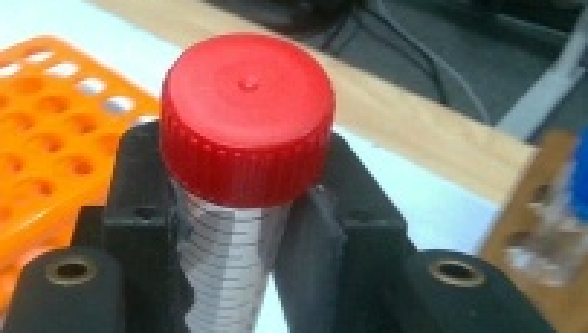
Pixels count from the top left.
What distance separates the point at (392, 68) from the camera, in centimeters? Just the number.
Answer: 167.2
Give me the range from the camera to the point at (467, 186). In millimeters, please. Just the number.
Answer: 409
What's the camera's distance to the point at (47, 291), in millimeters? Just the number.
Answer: 61
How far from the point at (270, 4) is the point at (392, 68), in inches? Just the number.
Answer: 13.8
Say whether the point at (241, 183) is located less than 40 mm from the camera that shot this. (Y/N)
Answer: N.
